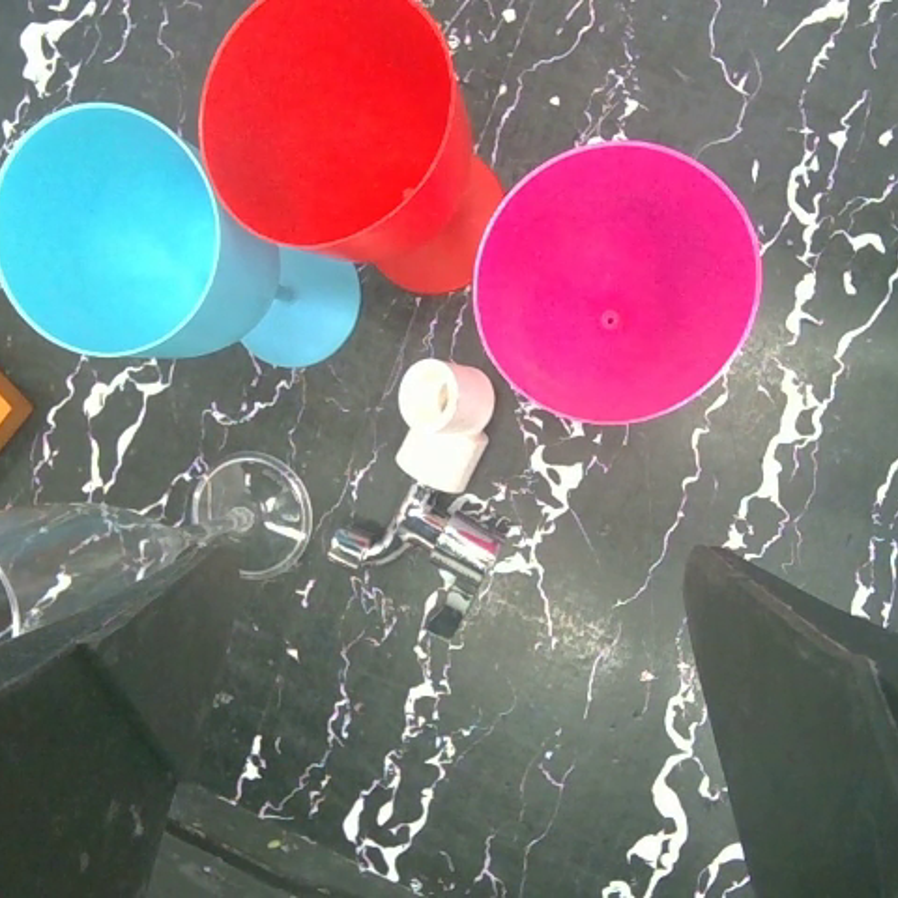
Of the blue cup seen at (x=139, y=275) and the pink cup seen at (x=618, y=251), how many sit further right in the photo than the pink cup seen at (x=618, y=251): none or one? None.
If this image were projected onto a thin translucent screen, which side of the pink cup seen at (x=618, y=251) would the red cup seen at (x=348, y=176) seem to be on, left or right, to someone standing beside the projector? Left.
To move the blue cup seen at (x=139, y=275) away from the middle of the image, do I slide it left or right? Left.
